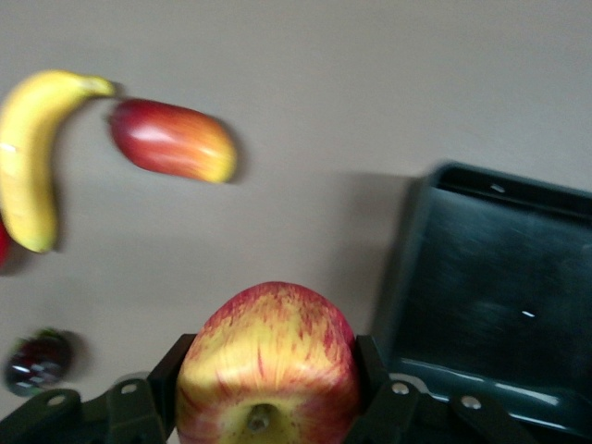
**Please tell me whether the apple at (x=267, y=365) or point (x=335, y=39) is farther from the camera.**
Point (x=335, y=39).

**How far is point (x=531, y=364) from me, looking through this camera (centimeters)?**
36.3 cm.

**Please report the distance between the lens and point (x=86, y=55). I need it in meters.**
0.359 m.

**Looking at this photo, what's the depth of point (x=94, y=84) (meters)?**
0.338 m.

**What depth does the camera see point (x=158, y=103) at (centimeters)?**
31.8 cm.

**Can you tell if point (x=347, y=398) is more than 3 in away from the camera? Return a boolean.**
True

